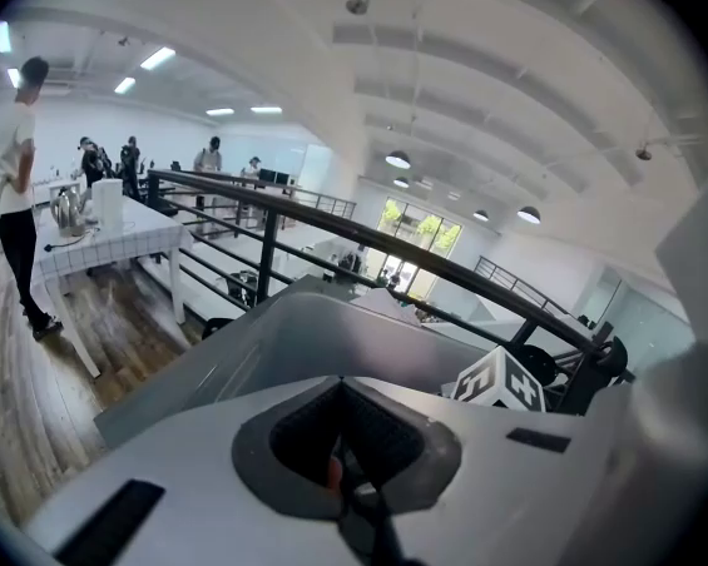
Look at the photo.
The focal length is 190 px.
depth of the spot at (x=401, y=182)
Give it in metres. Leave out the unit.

5.660

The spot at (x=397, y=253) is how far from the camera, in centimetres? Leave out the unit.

78.7

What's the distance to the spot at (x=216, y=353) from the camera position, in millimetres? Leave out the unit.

322

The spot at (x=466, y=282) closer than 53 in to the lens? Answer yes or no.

Yes.

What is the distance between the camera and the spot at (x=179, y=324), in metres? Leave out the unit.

1.024

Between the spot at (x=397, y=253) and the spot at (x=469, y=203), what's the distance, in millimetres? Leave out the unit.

6580

